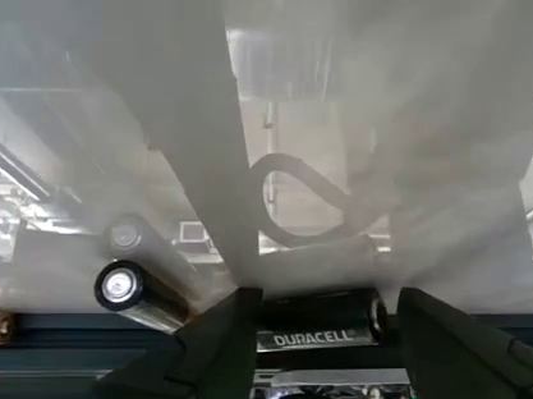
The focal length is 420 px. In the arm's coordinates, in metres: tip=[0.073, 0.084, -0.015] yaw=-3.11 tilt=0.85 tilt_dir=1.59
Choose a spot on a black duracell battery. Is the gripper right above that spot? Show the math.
Black duracell battery: at (316, 338)
Where the gripper would land: (328, 306)
Error right in the image ≈ -0.003 m
Error up in the image ≈ -0.003 m
Image right, in the arm's axes = (cos(yaw), sin(yaw)) = (cos(-3.11), sin(-3.11)) = (-1.000, -0.032)
Image up, in the arm's axes = (-sin(yaw), cos(yaw)) = (0.032, -1.000)
Move = error right · image right + error up · image up = -0.003 · (-1.000, -0.032) + (-0.003) · (0.032, -1.000) = (0.003, 0.003) m
Goal = tip + move = (0.073, 0.084) + (0.003, 0.003) = (0.076, 0.087) m
Length of the move = √(0.003² + 0.003²) = 0.004 m
Lined up (within 0.02 m)? 0.004 < 0.02, so yes
